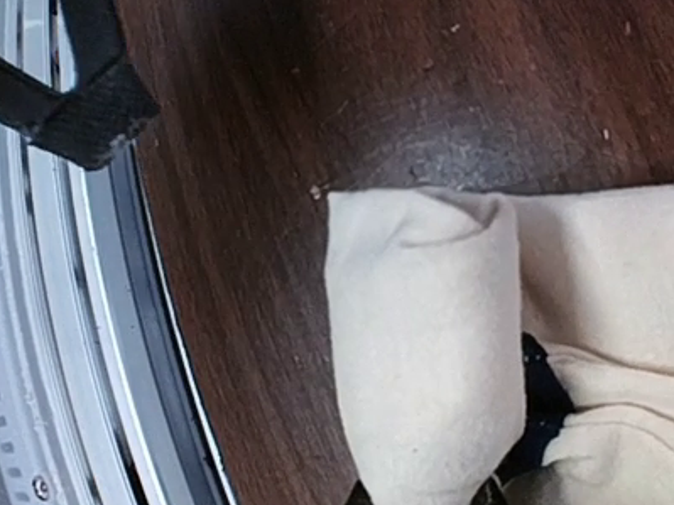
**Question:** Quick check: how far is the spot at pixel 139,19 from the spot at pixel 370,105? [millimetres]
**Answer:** 90

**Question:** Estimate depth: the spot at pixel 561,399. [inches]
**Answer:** 3.3

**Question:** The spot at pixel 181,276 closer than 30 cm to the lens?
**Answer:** Yes.

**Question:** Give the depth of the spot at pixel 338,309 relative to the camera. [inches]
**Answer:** 3.3

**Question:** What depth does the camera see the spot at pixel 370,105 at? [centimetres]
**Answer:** 11.3

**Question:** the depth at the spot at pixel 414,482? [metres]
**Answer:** 0.075

